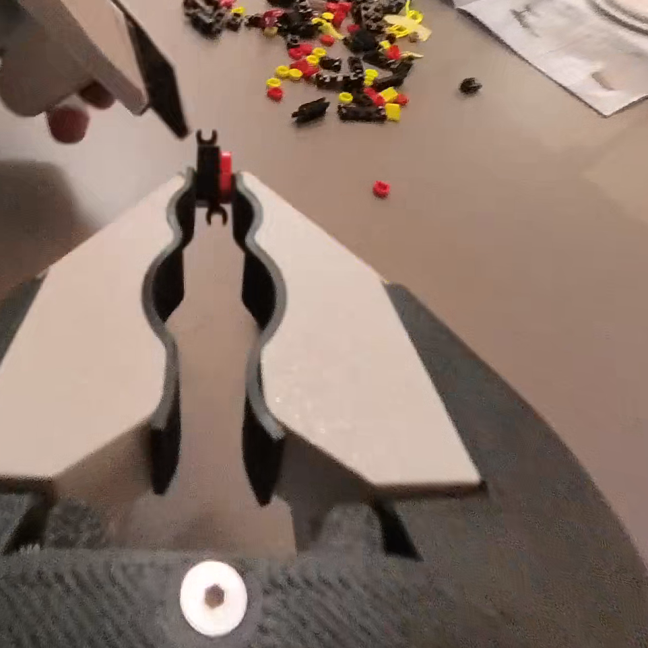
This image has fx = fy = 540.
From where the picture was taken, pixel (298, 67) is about 31.1 cm away.
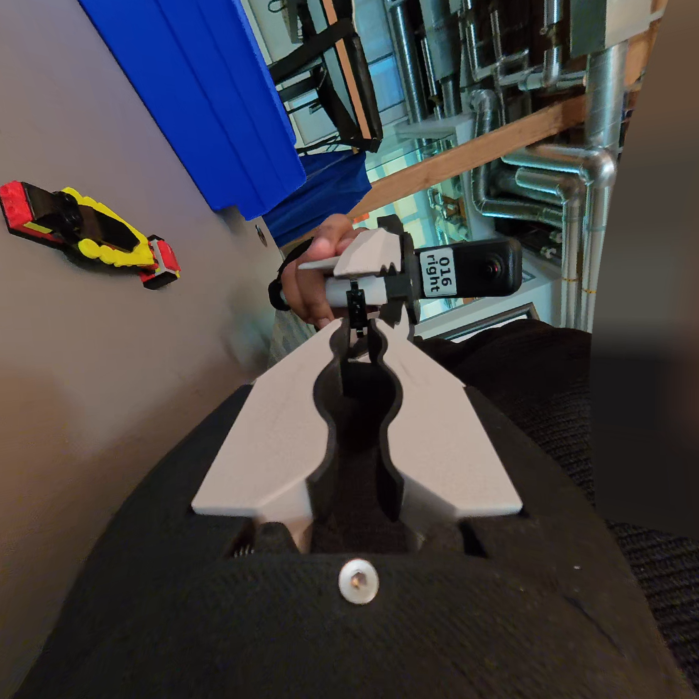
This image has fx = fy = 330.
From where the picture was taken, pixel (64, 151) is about 17.6 cm away.
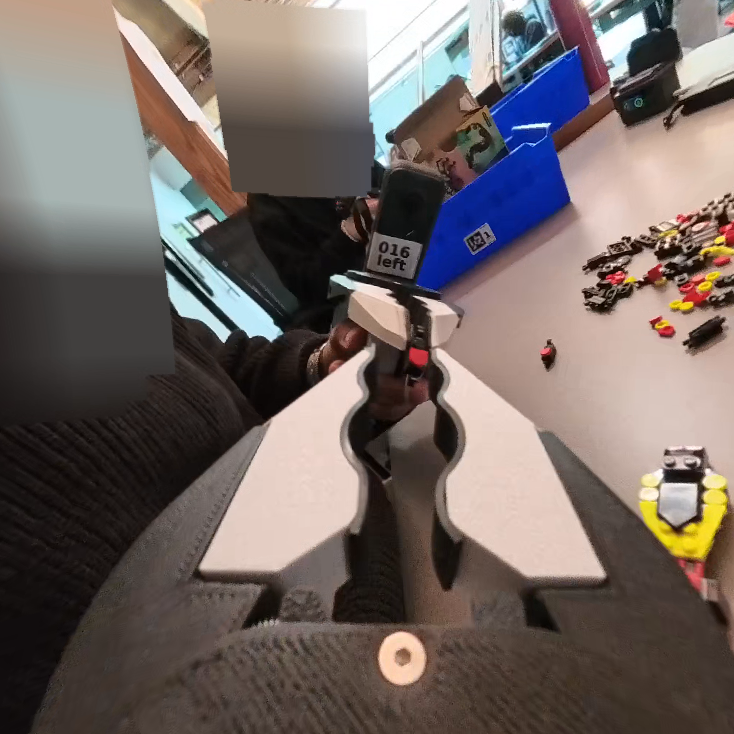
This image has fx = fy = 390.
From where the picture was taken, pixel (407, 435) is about 36.7 cm away.
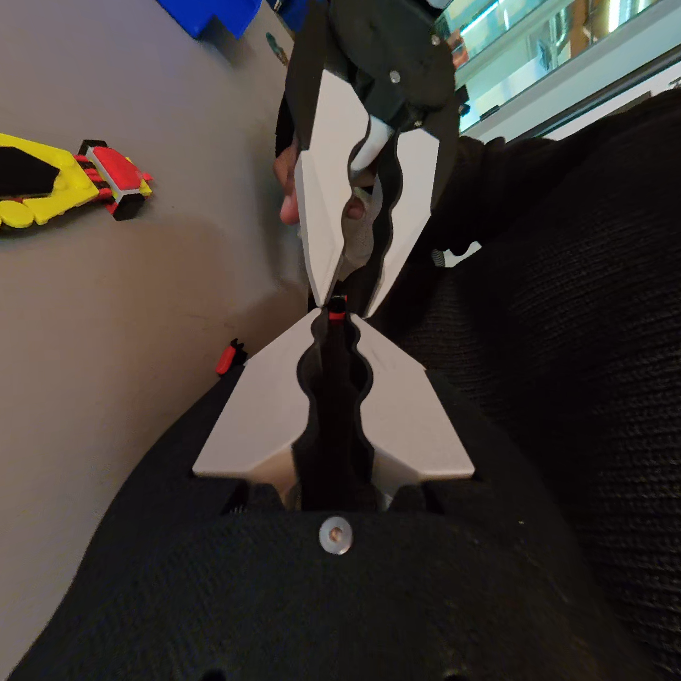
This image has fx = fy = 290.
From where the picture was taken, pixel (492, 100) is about 334.4 cm away.
